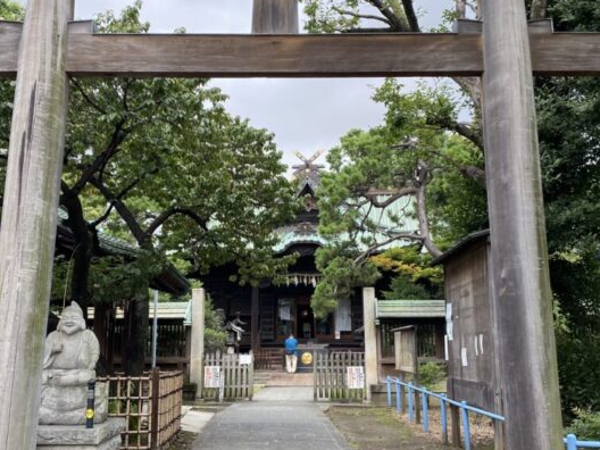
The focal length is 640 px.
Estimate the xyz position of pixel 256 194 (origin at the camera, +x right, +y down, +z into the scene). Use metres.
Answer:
(-0.96, -0.66, 13.83)

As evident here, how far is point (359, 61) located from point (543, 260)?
2259 mm

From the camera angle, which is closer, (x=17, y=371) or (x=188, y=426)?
(x=17, y=371)

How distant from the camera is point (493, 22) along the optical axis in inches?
217

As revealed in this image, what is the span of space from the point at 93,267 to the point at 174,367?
7515mm

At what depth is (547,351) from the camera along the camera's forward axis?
16.4 feet

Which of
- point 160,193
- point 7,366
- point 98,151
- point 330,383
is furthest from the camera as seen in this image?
point 330,383

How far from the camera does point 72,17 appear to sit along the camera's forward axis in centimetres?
561

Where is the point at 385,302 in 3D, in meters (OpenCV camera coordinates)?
(2.60, 2.36, 19.55)

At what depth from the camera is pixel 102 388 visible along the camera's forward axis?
753 centimetres

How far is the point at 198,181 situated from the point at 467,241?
5.39 metres

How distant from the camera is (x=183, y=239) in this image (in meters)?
13.6

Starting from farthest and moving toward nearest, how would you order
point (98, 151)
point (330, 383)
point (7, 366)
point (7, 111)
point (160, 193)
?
point (330, 383)
point (160, 193)
point (98, 151)
point (7, 111)
point (7, 366)

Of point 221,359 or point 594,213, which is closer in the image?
point 594,213

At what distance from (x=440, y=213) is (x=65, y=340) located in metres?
15.4

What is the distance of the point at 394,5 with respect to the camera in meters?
13.4

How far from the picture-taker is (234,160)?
45.3 feet

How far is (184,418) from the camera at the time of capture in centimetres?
1416

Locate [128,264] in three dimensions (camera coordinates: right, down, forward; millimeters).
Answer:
(-3154, 720, 11665)

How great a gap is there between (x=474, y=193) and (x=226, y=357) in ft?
28.0

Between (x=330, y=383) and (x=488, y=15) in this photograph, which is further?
(x=330, y=383)

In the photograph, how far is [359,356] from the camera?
59.6ft

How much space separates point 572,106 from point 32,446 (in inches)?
365
